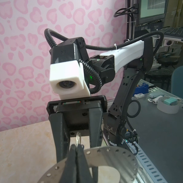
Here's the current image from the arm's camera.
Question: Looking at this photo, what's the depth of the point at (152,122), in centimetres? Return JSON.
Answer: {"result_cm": 60.6}

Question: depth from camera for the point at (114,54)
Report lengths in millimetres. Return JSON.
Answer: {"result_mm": 279}

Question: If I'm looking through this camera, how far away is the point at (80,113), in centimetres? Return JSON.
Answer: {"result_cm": 16.1}

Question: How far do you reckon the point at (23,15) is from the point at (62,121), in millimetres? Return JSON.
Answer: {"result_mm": 594}

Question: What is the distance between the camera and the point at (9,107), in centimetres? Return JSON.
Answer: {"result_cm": 60.5}

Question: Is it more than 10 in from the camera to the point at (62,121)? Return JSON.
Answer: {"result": false}

